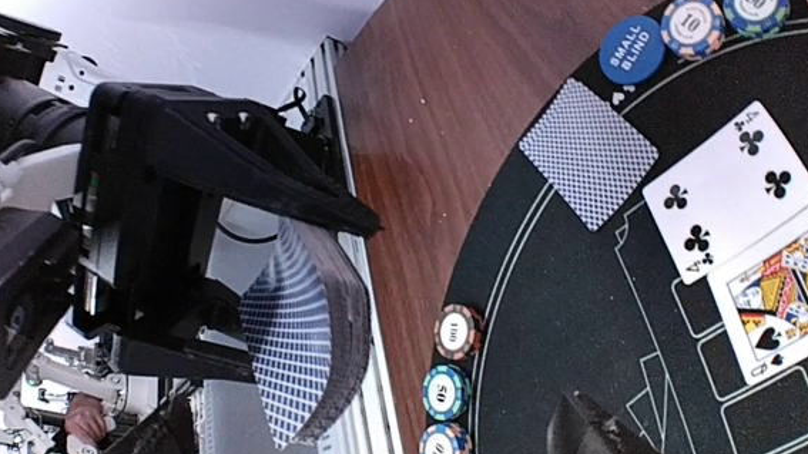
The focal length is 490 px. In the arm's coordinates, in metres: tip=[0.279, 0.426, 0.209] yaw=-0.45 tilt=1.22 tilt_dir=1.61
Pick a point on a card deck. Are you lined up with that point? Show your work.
Card deck: pixel (314, 332)
Where the gripper would land if lowered vertically: (678, 399)
Offset right in the image ≈ -0.026 m
Offset up in the image ≈ 0.027 m
Image right, in the arm's axes = (cos(yaw), sin(yaw)) = (cos(-0.45), sin(-0.45)) = (0.900, -0.435)
Image up, in the arm's axes = (-sin(yaw), cos(yaw)) = (0.435, 0.900)
Move = offset right × image right + offset up × image up = -0.026 × (0.900, -0.435) + 0.027 × (0.435, 0.900) = (-0.012, 0.036) m
Goal = tip + move = (0.279, 0.426) + (-0.012, 0.036) = (0.267, 0.462) m
Length of the move = √((-0.012)² + 0.036²) = 0.038 m
Lined up (within 0.02 m)? 0.038 ≥ 0.02, so no
